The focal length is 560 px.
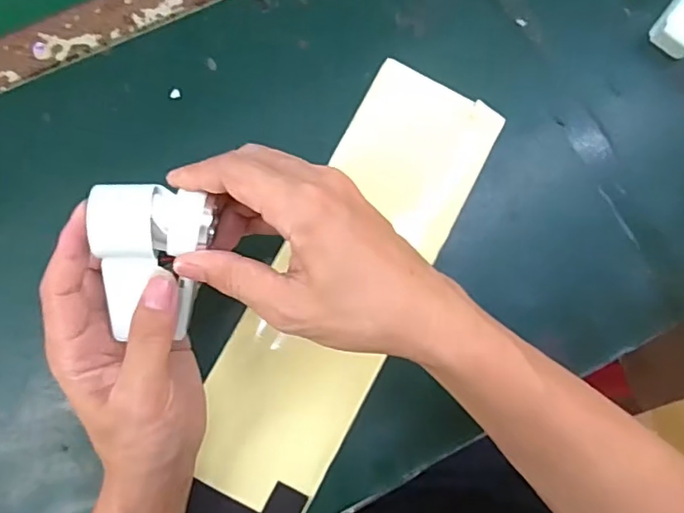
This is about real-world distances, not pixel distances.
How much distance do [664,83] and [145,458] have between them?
0.48m

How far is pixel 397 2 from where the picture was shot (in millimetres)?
461

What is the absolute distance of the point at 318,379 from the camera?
0.41 m

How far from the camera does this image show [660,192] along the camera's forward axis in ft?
1.49

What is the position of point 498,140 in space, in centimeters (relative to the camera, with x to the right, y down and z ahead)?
(12.7, -9.5, 45.3)

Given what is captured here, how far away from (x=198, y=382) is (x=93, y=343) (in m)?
0.07

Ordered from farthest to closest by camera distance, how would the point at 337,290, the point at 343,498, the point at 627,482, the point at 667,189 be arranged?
the point at 667,189
the point at 343,498
the point at 627,482
the point at 337,290

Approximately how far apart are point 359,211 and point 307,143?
7.13 inches

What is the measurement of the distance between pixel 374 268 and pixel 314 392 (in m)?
0.18

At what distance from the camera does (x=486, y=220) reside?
0.44 metres

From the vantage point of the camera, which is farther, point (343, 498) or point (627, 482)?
point (343, 498)

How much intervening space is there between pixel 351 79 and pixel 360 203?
206 millimetres

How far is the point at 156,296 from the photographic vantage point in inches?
11.87

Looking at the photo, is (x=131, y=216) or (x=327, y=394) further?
(x=327, y=394)

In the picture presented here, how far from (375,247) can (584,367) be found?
0.786 feet

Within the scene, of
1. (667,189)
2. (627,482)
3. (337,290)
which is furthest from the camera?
(667,189)

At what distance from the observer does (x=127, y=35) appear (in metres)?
0.45

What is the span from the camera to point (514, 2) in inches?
18.23

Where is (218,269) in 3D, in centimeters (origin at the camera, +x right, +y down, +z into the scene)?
(-6.2, 0.6, 28.7)

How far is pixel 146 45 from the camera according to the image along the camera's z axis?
1.477ft

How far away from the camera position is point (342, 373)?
0.41 meters

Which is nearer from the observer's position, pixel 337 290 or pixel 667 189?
pixel 337 290

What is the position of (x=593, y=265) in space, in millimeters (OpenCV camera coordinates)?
(199, 6, 444)
